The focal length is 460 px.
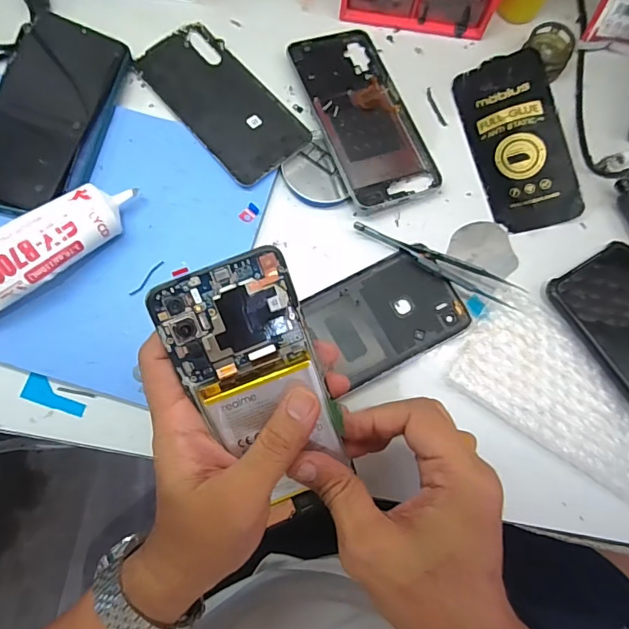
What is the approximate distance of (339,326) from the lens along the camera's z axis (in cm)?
34.7

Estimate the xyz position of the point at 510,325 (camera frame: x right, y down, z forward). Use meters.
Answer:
(0.144, 0.010, 0.350)

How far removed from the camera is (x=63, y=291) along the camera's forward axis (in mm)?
333

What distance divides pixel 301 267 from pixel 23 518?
0.998 meters

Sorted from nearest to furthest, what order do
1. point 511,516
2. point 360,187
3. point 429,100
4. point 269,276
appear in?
point 269,276 → point 511,516 → point 360,187 → point 429,100

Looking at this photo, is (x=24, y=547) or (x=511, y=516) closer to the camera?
(x=511, y=516)

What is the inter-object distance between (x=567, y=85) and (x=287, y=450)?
40.3 centimetres

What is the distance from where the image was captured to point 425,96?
41.0 centimetres

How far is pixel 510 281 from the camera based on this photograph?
14.36 inches

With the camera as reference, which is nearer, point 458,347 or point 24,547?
point 458,347

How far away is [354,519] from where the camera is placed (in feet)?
0.739

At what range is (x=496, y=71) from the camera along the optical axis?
409 mm

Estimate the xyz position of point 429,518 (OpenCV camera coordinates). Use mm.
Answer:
(53, 95, 210)

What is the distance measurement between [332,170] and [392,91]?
0.291 feet

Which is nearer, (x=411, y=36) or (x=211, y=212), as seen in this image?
(x=211, y=212)

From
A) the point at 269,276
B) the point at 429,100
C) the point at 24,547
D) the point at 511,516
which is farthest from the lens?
the point at 24,547

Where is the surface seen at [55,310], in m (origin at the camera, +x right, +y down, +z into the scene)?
(-0.191, -0.002, 0.331)

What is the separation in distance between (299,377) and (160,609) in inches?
5.89

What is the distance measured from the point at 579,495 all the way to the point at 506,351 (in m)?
0.110

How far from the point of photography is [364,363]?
0.337 m

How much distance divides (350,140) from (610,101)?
225 millimetres

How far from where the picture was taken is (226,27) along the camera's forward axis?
417 mm

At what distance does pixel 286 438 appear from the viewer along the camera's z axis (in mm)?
227
